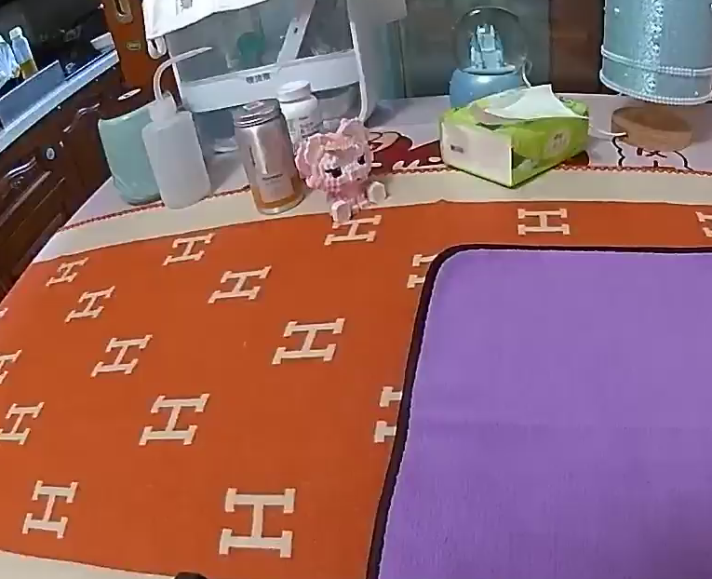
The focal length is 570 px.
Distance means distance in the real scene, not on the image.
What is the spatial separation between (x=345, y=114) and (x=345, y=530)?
21.98 inches

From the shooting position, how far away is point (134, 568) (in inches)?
11.97

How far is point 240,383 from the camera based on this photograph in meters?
0.408

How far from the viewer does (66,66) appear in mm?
1866

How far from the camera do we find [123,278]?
57.0 cm

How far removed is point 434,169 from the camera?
2.007 ft

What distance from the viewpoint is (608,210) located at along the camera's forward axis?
502 mm

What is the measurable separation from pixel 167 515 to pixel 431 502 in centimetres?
16.9

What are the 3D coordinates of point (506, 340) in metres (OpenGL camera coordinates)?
(0.103, -0.034, -0.383)

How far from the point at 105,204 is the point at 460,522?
665mm

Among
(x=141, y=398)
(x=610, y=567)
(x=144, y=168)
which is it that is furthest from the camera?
(x=144, y=168)

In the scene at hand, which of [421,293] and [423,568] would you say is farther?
[421,293]

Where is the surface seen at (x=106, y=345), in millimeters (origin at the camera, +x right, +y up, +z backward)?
(-228, -40, -486)

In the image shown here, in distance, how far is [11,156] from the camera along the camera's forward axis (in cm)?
144.2

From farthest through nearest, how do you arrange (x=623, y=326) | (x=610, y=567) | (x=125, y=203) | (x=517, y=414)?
(x=125, y=203)
(x=623, y=326)
(x=517, y=414)
(x=610, y=567)

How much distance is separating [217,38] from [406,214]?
0.385 m

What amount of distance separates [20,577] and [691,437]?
0.454 meters

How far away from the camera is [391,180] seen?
23.98 inches

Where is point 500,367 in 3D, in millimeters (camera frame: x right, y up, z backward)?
(94, -50, -364)

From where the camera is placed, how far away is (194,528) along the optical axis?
319 mm

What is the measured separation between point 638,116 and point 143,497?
659 mm

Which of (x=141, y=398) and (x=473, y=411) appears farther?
(x=141, y=398)

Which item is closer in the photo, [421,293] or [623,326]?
[623,326]
